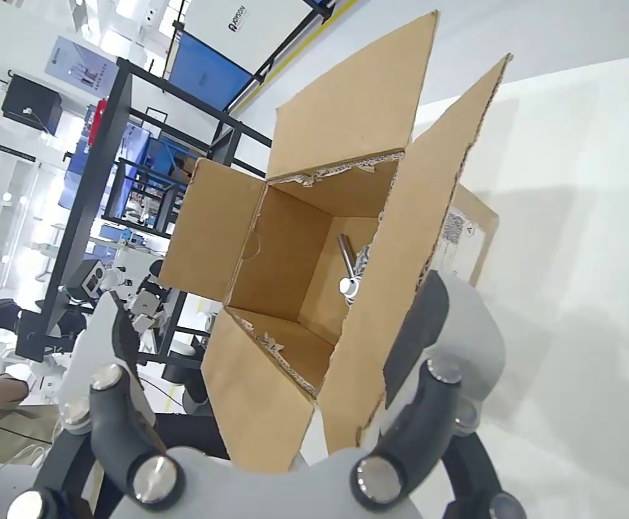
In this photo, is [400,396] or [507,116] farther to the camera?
[507,116]

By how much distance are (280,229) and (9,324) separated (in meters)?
1.54

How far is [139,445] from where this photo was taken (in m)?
0.06

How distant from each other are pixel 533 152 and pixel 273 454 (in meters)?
0.40

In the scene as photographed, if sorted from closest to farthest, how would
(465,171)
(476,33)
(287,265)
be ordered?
1. (465,171)
2. (287,265)
3. (476,33)

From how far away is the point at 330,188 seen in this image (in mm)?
424

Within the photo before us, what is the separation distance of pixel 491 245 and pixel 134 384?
352 mm

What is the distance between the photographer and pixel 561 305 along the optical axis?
0.893 ft

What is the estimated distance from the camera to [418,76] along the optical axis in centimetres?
25.1

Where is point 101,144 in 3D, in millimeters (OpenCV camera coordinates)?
(-574, -304, 733)

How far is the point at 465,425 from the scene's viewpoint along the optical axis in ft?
0.26

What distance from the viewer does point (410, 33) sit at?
0.875 feet

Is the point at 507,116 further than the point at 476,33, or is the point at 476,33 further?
the point at 476,33

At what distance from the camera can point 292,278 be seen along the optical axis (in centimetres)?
54.9

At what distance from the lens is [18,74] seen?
8.783ft

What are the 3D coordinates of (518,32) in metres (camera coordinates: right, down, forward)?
(0.750, -0.830, 1.099)

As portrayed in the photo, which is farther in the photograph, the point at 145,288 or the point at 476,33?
the point at 476,33

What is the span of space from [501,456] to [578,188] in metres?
0.25

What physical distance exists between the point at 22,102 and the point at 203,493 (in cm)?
444.9

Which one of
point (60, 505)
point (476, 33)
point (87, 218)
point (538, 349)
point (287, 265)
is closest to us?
point (60, 505)

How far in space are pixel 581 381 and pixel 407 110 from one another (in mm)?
258

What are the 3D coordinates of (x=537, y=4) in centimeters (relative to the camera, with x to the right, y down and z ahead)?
(81.0, -91.9, 106.1)

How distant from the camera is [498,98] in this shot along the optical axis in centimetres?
37.2
